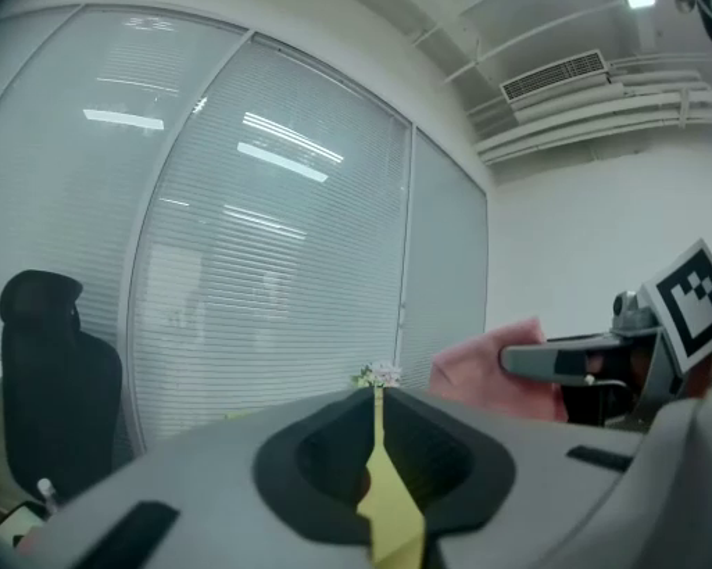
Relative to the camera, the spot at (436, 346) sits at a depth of 120.9 cm.
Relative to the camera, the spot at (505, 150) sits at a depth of 143.3 cm.
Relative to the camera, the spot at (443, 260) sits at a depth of 126.0 cm.
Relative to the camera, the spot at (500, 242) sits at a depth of 162.0 cm.
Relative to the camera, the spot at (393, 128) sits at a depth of 107.8 cm.
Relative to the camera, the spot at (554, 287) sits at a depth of 121.8 cm.
